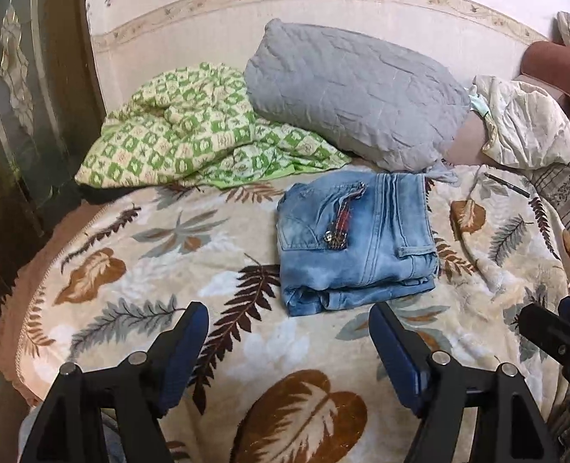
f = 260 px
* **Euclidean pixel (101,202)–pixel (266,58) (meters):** 0.589
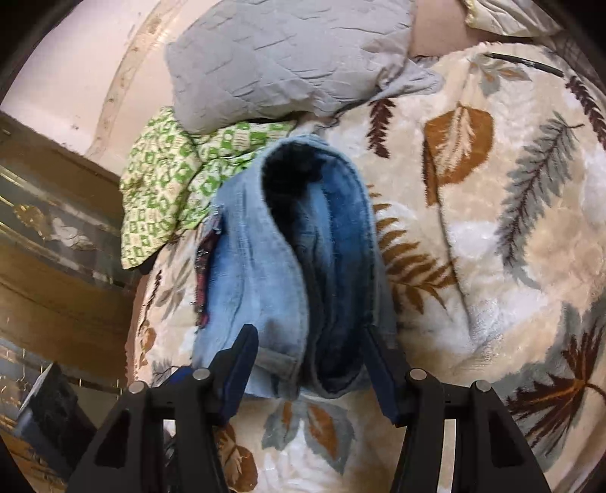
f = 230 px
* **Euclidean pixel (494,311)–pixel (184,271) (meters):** 0.510
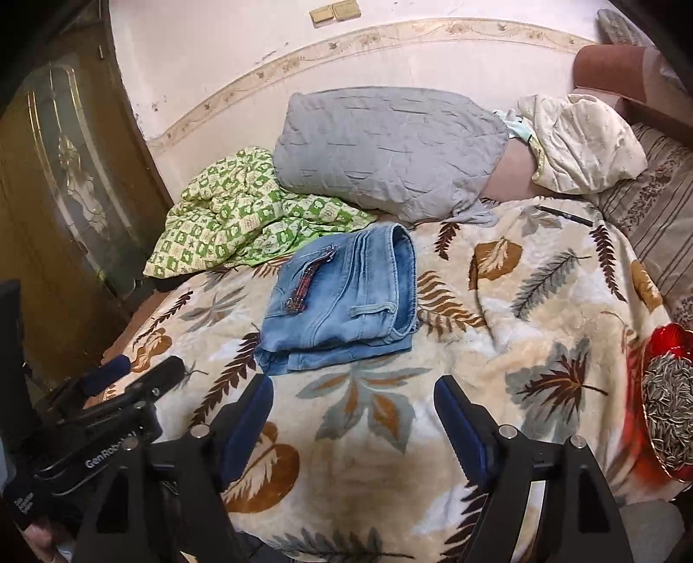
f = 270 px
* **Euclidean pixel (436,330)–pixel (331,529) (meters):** 0.269
